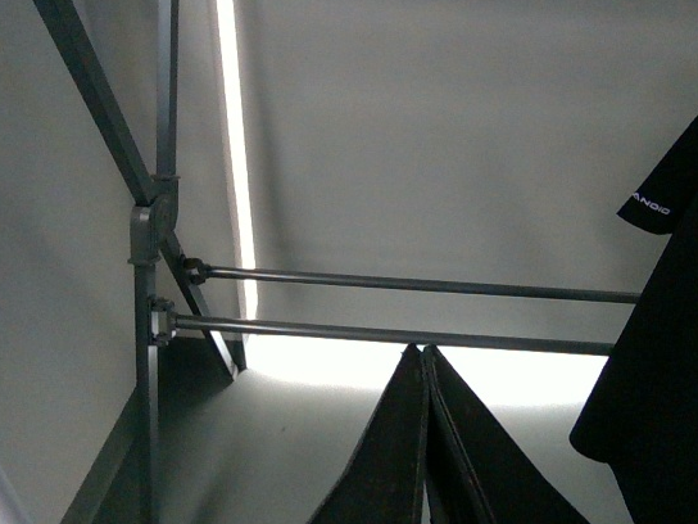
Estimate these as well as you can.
From the lens, point (68,34) is about 613 mm away.
Point (678,171) lies at roughly 716 mm from the camera.
The picture puts point (163,249) at a depth of 1033 mm.
Point (118,153) has a depth from the camera of 771 mm.
